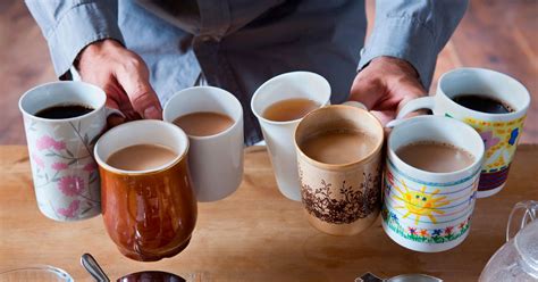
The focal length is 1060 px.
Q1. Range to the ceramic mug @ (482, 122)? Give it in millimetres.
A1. 959 millimetres or so.

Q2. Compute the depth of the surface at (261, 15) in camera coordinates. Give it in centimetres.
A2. Roughly 123.9 centimetres from the viewpoint.

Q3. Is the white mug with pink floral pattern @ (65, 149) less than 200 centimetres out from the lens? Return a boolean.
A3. True

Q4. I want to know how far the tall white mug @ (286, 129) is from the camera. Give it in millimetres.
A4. 972 millimetres or so.

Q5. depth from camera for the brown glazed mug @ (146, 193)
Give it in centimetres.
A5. That's 91.6 centimetres.

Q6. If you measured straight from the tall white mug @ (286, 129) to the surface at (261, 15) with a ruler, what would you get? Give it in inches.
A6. My estimate is 11.8 inches.

